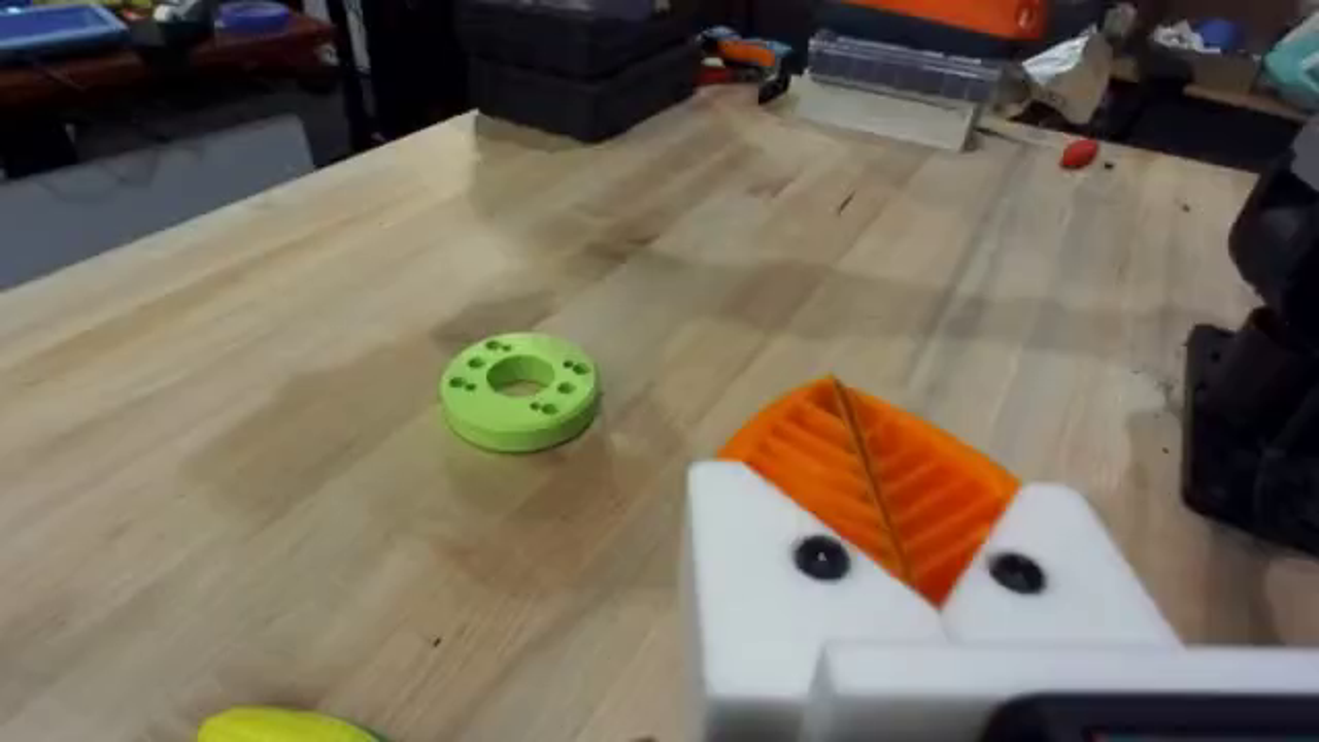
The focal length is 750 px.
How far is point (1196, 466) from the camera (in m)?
0.412
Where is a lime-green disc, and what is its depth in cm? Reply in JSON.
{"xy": [520, 382], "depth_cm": 45.3}
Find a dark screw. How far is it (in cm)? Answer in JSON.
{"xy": [821, 557], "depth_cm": 11.2}
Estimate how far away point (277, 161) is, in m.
1.542
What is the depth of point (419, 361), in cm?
47.0
